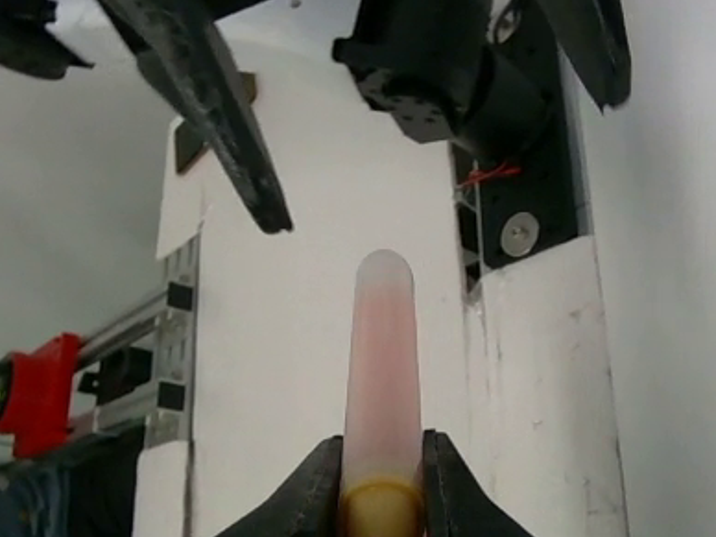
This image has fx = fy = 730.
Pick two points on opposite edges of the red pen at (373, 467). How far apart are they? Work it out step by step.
Actual size: about 1.3 cm
Endpoints: (342, 467), (421, 467)
Apparent size = 421 - 342 = 79 px
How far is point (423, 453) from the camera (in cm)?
12.7
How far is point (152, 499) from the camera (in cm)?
74.6
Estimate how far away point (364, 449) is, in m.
0.12
